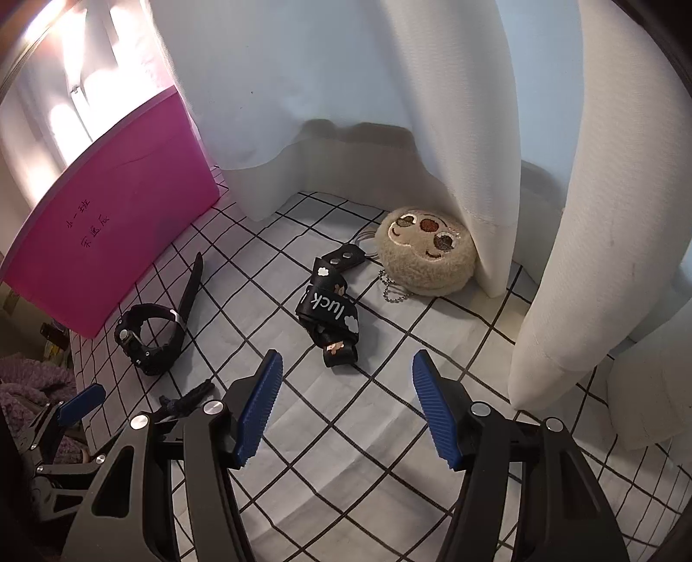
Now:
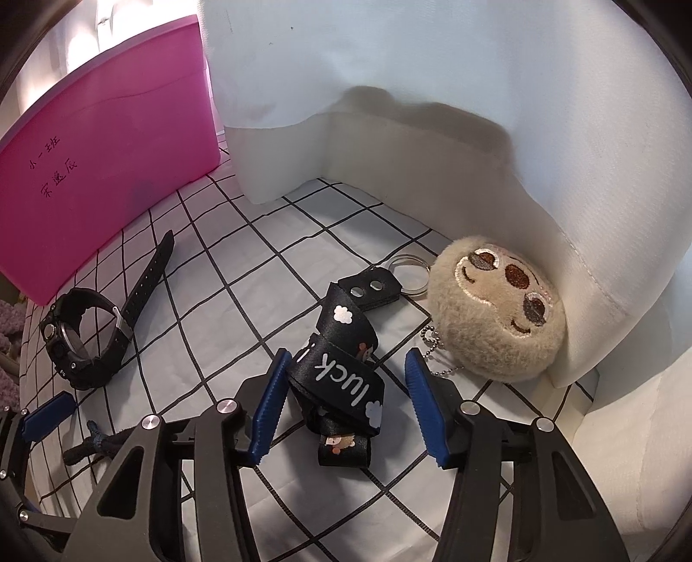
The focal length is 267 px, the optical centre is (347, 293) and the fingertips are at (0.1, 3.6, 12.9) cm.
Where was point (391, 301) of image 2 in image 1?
[359, 263]
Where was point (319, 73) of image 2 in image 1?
[281, 116]
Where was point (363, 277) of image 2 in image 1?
[337, 252]
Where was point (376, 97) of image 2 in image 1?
[324, 126]
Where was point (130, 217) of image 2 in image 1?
[157, 252]
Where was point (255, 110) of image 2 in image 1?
[243, 154]
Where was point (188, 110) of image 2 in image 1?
[186, 160]
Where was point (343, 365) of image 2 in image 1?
[326, 297]
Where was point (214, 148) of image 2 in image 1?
[213, 184]
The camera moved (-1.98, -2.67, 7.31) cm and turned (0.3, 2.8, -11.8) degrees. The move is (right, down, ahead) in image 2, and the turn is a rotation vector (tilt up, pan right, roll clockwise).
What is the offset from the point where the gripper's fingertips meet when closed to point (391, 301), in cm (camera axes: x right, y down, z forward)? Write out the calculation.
Same point in image 1: (359, 263)
Lens distortion: small
Without the rotation = (359, 263) rotated by (-0.3, -2.8, 11.8) degrees = (352, 266)
Shift in x = 352 - 391 = -39 px
Pixels from centre = 352 - 347 = 5 px
Depth = (focal length * move right - pixels from centre * move ahead) / shift = (267 * (-1.98) - 5 * 7.31) / (-39) = (-528.66 - 36.55) / (-39) = -565.21 / (-39) = 14.5 cm
Right of the camera = (x - centre x) * depth / focal length = (391 - 347) * 14.5 / 267 = 2.4 cm
Down from the camera = (y - centre y) * depth / focal length = (301 - 293) * 14.5 / 267 = 0.4 cm
Offset = (right, down, depth) - fingertips = (2.4, 0.4, 14.5) - (0.1, 3.6, 12.9) = (2.3, -3.2, 1.6) cm
Would closing now pinch that exact spot? no
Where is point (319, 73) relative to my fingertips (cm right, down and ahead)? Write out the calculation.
Same point in image 1: (281, 116)
Lens distortion: too large to triangulate
Estimated depth: about 14.0 cm
Right of the camera: about -2.0 cm
Down from the camera: about -15.6 cm
Offset = (right, down, depth) - fingertips = (-2.0, -15.6, 14.0) - (0.1, 3.6, 12.9) = (-2.1, -19.2, 1.1) cm
Would closing now pinch that exact spot? no
